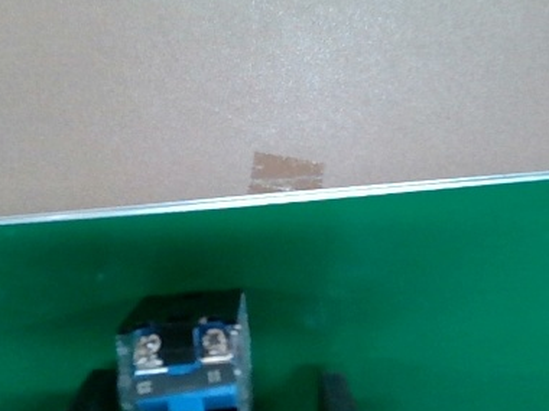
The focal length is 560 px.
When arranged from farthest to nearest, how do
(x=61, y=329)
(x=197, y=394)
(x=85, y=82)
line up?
1. (x=85, y=82)
2. (x=61, y=329)
3. (x=197, y=394)

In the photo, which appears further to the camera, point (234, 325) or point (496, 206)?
point (496, 206)

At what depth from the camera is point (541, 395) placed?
167 millimetres

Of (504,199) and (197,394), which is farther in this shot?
(504,199)

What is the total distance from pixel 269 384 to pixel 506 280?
0.08 meters

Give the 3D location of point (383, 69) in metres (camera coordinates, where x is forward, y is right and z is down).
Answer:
(0.228, 0.044, -0.055)

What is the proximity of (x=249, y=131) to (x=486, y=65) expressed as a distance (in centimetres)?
10.0

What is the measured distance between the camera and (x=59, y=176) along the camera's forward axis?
8.97 inches

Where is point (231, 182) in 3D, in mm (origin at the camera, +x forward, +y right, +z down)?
(230, -18, -10)

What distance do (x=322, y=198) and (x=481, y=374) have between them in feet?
0.23

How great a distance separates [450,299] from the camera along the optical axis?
16.5cm

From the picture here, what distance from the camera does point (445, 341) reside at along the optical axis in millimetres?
165

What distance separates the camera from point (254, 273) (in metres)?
0.16

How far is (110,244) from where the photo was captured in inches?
6.32

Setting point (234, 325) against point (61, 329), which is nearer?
point (234, 325)

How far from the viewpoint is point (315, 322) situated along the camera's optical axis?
0.538 ft

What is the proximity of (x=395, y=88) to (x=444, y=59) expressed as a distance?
0.02m

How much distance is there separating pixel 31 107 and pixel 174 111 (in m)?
0.06

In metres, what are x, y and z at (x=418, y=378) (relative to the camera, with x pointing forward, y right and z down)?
(0.166, 0.042, 0.051)

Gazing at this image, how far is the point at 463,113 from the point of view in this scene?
0.23 metres

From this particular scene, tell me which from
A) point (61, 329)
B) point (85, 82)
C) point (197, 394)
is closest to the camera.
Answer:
point (197, 394)

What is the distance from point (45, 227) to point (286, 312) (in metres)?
0.07

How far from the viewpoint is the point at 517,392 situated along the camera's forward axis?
0.548 ft
